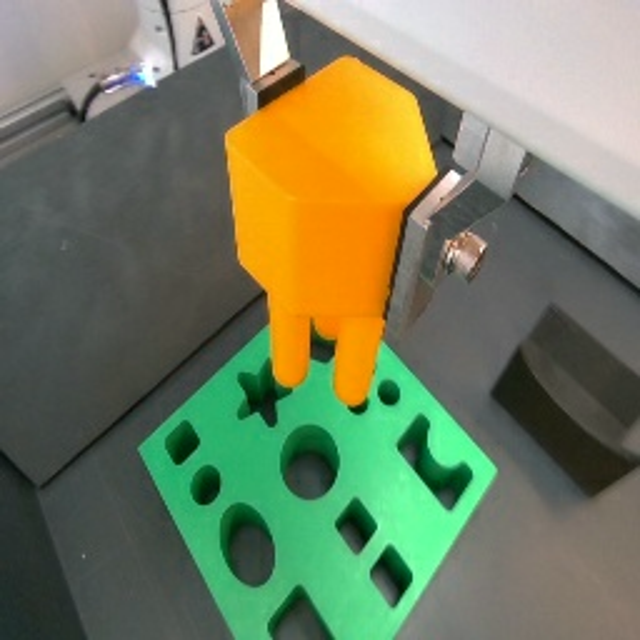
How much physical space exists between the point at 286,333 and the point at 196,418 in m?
0.236

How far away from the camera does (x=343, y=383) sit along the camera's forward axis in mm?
177

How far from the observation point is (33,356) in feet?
1.213

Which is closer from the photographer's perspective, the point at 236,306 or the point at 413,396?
the point at 413,396

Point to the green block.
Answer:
(313, 491)

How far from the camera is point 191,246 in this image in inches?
17.35

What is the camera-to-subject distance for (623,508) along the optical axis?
379 mm

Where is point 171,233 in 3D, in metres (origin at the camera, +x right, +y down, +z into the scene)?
(-0.155, -0.073, 0.429)

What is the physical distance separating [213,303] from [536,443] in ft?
1.220

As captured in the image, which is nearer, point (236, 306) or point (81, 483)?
point (81, 483)

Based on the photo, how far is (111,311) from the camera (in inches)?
15.93

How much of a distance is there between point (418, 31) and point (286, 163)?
0.053m

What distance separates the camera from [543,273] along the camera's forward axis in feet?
1.675

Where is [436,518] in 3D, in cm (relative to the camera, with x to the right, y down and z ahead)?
(10.4, 12.4, 32.8)

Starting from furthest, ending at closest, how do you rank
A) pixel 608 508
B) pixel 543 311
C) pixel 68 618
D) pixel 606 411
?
pixel 543 311 > pixel 606 411 > pixel 608 508 > pixel 68 618

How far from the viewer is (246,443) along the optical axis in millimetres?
357

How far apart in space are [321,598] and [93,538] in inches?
8.81

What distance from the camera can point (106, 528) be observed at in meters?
0.371
